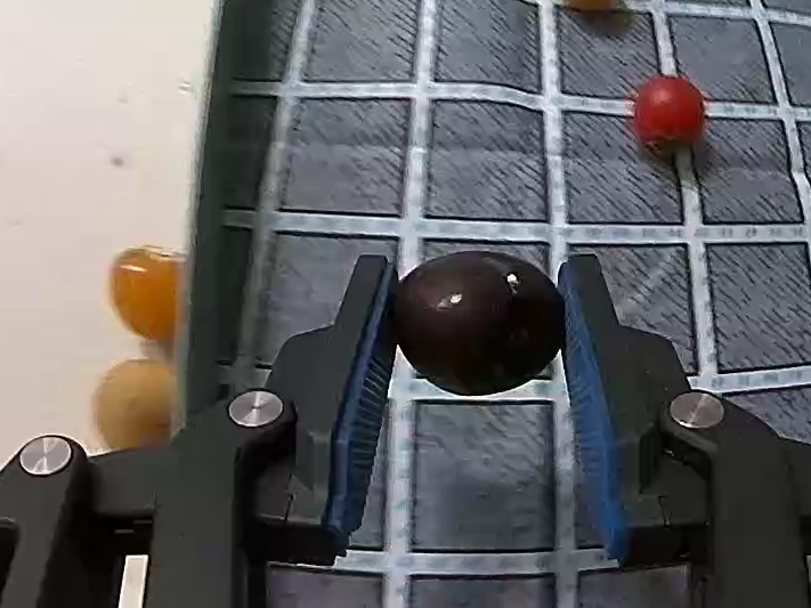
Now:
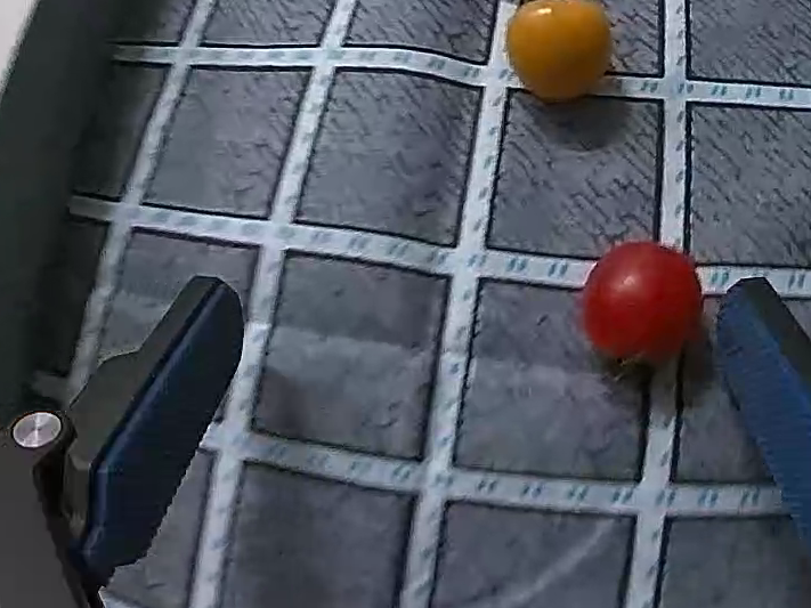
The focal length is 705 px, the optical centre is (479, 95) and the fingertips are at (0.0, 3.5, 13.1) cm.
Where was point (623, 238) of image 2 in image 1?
[643, 87]
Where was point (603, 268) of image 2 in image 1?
[645, 90]
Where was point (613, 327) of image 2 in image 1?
[658, 121]
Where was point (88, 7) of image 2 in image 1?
out of view
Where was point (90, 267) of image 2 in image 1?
[265, 129]
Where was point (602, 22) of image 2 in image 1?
out of view
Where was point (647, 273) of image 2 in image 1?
[672, 92]
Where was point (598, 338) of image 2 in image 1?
[648, 131]
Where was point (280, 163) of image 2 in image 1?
[412, 48]
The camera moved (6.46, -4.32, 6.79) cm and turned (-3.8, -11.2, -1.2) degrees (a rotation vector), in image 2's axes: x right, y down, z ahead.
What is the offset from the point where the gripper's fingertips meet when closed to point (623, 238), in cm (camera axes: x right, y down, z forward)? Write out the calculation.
In image 1: (643, 87)
Lens distortion: small
Without the rotation = (643, 87) rotated by (3.8, 11.2, 1.2) degrees = (799, 43)
Disparity in y = 43 − 238 = -195 px
Pixels from centre = 43 − 95 = -52 px
Depth = (focal length × move down − pixels from centre × move ahead) / disparity = (705 × (-4.32) − (-52) × 6.79) / (-195) = (-3045.6 − (-353.08)) / (-195) = -2692.52 / (-195) = 13.8 cm
Right of the camera = (x − centre x) × depth / focal length = (623 − 479) × 13.8 / 705 = 2.8 cm
Down from the camera = (y − centre y) × depth / focal length = (238 − 95) × 13.8 / 705 = 2.8 cm
Offset = (right, down, depth) − fingertips = (2.8, 2.8, 13.8) − (0.0, 3.5, 13.1) = (2.8, -0.7, 0.7) cm
Between the fingers? maybe
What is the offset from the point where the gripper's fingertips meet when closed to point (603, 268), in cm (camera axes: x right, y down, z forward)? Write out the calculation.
In image 1: (645, 90)
Lens distortion: small
Without the rotation = (645, 90) rotated by (3.8, 11.2, 1.2) degrees = (801, 46)
Disparity in y = 46 − 268 = -222 px
Pixels from centre = 46 − 95 = -49 px
Depth = (focal length × move down − pixels from centre × move ahead) / disparity = (705 × (-4.32) − (-49) × 6.79) / (-222) = (-3045.6 − (-332.71)) / (-222) = -2712.89 / (-222) = 12.2 cm
Right of the camera ≈ 2.3 cm
Down from the camera ≈ 3.1 cm
Offset = (right, down, depth) − fingertips = (2.3, 3.1, 12.2) − (0.0, 3.5, 13.1) = (2.3, -0.4, -0.9) cm
Between the fingers? maybe
